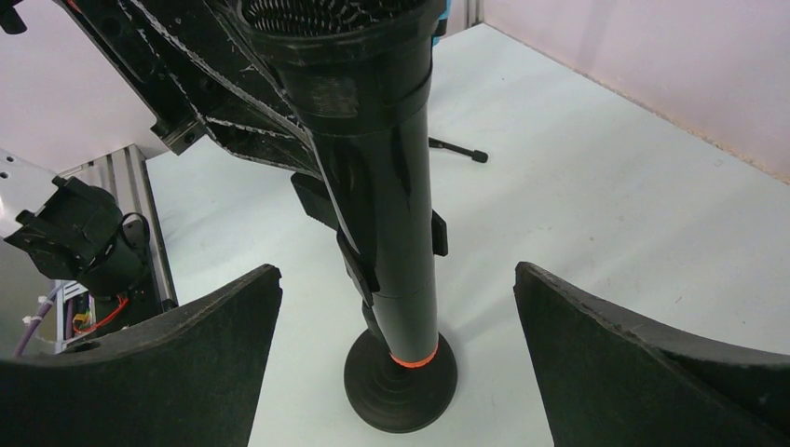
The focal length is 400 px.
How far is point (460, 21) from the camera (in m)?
0.874
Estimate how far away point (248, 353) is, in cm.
11.6
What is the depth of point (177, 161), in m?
0.655
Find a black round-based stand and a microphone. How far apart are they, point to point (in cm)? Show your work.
Black round-based stand: pixel (399, 395), depth ≈ 37.2 cm
Microphone: pixel (341, 50), depth ≈ 9.2 cm
Gap across the image ≈ 19.9 cm
Depth gap = 37.2 − 9.2 = 28.0 cm
Distance = √(gap across the image² + depth gap²) = √(19.9² + 28.0²) = 34.4 cm
